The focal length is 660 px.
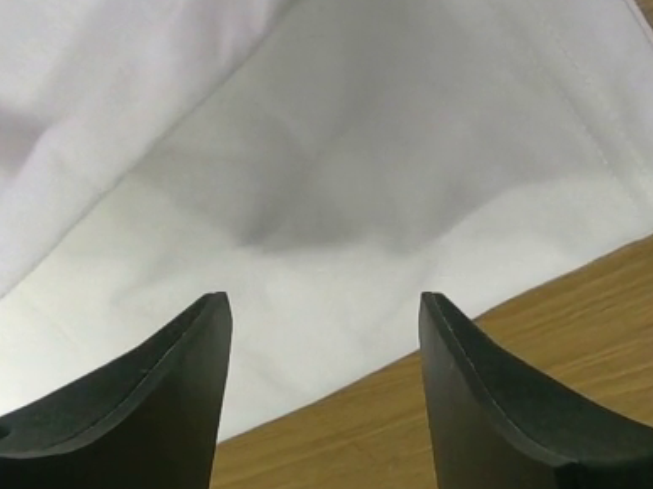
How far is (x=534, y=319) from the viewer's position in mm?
192

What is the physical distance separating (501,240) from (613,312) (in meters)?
0.047

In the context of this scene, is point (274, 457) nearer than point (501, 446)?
No

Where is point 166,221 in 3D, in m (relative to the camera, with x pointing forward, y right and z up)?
(0.171, -0.041, 0.006)

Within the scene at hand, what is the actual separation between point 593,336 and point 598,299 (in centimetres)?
1.6

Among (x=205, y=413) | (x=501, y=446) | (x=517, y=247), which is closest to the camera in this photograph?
(x=501, y=446)

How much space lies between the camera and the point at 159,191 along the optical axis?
0.165 m

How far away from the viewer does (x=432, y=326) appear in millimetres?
129

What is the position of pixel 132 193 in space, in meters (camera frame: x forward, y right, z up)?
(0.165, -0.048, 0.013)

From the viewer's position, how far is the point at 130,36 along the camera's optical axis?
0.139 meters

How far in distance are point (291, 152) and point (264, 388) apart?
9.0 cm

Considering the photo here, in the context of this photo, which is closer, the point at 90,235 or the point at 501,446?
the point at 501,446

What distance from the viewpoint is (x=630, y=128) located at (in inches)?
5.85

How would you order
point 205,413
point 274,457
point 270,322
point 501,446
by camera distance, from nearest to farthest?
point 501,446
point 205,413
point 270,322
point 274,457

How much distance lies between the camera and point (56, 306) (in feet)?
0.635

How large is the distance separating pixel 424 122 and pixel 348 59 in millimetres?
23

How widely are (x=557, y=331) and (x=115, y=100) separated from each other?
137 millimetres

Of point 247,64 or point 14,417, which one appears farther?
point 247,64

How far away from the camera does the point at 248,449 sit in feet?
0.794

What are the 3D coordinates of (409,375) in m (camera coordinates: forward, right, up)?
(0.211, 0.026, -0.041)

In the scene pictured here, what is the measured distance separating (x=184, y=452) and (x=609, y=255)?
0.122 meters

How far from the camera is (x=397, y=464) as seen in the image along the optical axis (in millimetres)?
246

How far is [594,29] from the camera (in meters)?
0.134
